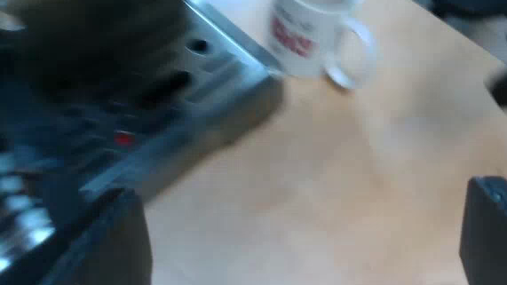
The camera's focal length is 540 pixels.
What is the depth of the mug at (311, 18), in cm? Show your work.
Actual size ~ 9.2 cm
Endpoints: (271, 11), (367, 29)
Size in pixels = sqrt((367 - 271)**2 + (29 - 11)**2) = 98 px
Depth = focal length * actual size / size in pixels = 540 * 9.2 / 98 = 50.7 cm
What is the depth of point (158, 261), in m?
0.410
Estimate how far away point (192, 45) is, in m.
0.476
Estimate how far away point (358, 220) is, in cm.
46.9
